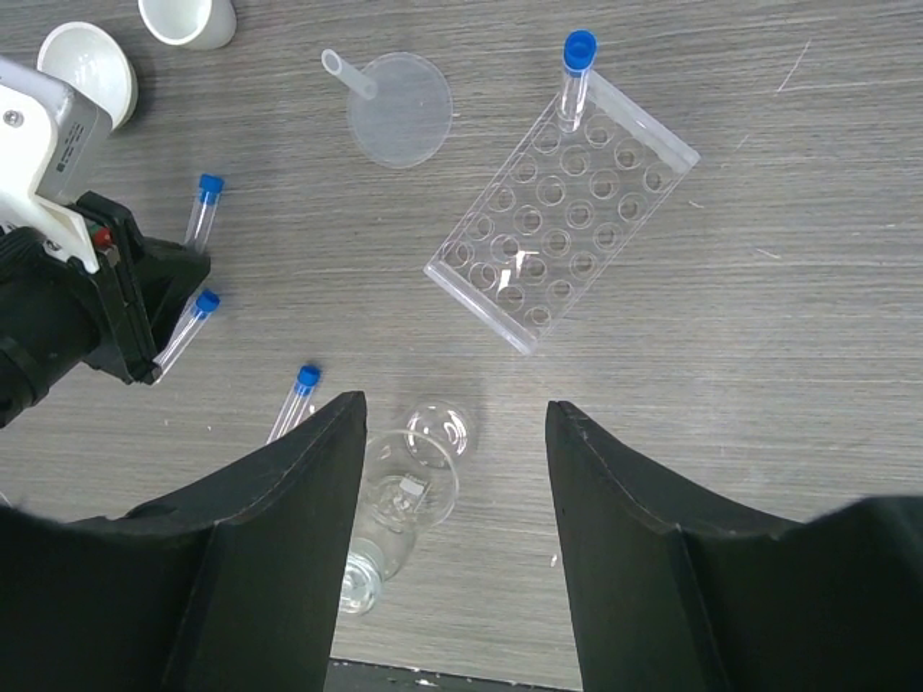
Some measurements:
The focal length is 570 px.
Q: If you stood in front of the camera, facing it, which way, left or right, would you turn your head to look straight at the white dish near (78, 54)?
1) left
2) right
A: 2)
Q: Suppose the blue-capped test tube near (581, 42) stays put and the gripper edges right from the camera's view. Does the gap between them shrink?
1) yes
2) no
A: 1)
Q: If the white dish near (78, 54) gets towed away from the middle of the image, which side goes last, right or left?
1) left
2) right
A: 2)
Q: If the gripper moved a little to the left in this view, would it get closer to the blue-capped test tube?
1) no
2) yes
A: 1)
